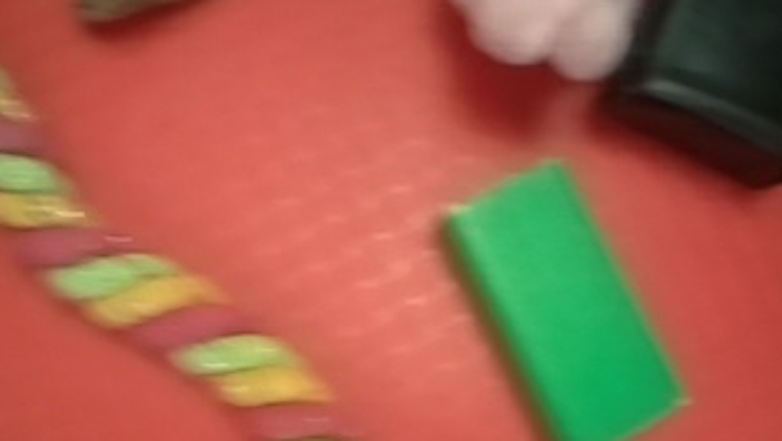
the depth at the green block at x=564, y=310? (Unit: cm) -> ~17.1 cm
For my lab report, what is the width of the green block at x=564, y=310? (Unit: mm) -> ~31 mm
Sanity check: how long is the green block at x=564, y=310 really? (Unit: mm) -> ~60 mm
